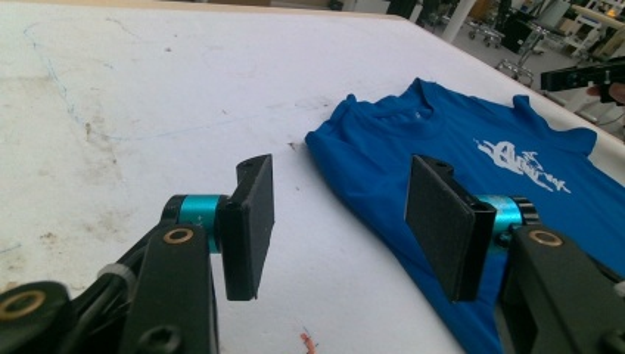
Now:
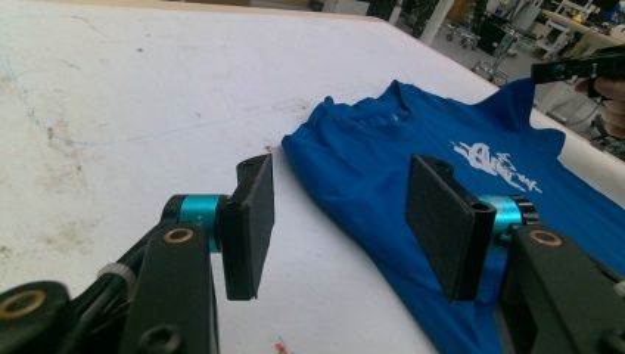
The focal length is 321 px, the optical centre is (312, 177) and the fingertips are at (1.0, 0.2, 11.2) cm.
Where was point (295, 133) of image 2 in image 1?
[318, 130]
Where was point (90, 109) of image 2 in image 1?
[123, 106]
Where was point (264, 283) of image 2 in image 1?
[289, 277]
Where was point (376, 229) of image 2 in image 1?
[399, 225]
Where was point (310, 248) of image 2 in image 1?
[333, 243]
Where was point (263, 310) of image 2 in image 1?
[289, 301]
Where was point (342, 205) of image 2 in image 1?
[365, 201]
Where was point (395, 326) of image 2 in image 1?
[417, 320]
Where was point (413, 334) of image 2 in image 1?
[435, 328]
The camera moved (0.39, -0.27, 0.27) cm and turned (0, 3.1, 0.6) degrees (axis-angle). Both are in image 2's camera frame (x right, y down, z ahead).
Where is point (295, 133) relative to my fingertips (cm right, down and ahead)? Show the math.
In image 1: (318, 130)
Lens distortion: small
Without the rotation = (318, 130) rotated by (0, -3.1, -0.6) degrees = (300, 130)
Disparity in x = 300 - 295 = 5 px, too small to triangulate
Depth: about 25.1 cm
Right of the camera = (x - centre x) * depth / focal length = (295 - 312) * 25.1 / 321 = -1.3 cm
Down from the camera = (y - centre y) * depth / focal length = (133 - 177) * 25.1 / 321 = -3.4 cm
From the fingertips = (right, down, depth) - fingertips = (-1.3, -3.4, 25.1) - (1.0, 0.2, 11.2) = (-2.3, -3.6, 13.9) cm
Between the fingers? no
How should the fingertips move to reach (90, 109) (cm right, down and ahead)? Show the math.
In image 1: (123, 106)
Lens distortion: small
Without the rotation = (123, 106) rotated by (0, -3.1, -0.6) degrees = (98, 106)
Disparity in x = 98 - 90 = 8 px, too small to triangulate
Depth: about 20.4 cm
Right of the camera: about -14.3 cm
Down from the camera: about -4.3 cm
From the fingertips = (right, down, depth) - fingertips = (-14.3, -4.3, 20.4) - (1.0, 0.2, 11.2) = (-15.3, -4.5, 9.2) cm
Between the fingers? no
